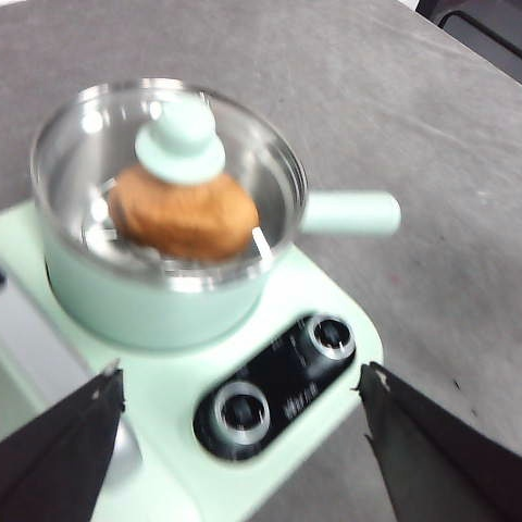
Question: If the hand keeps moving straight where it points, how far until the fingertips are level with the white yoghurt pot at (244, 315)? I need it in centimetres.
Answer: This photo doesn't show any white yoghurt pot.

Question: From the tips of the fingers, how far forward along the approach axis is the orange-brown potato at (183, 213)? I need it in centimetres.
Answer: 17.2 cm

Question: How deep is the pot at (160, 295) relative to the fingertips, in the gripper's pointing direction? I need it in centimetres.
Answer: 12.5 cm

